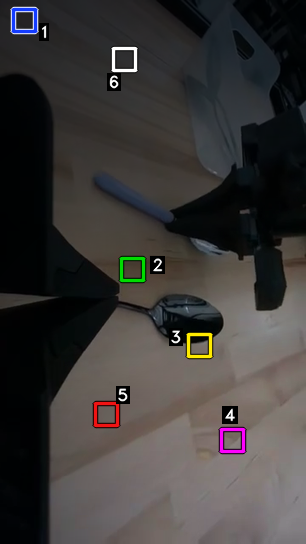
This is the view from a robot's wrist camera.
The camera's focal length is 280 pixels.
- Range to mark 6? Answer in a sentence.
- I'd estimate 0.299 m.
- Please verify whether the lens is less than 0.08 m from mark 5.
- No.
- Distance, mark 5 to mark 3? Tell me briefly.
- Just about 0.111 m.
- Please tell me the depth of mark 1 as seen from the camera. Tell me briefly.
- Maybe 0.226 m.
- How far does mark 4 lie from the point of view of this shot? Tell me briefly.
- About 0.261 m.
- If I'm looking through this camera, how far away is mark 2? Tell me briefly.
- Somewhere near 0.235 m.
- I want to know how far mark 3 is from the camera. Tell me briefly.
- 0.264 m.
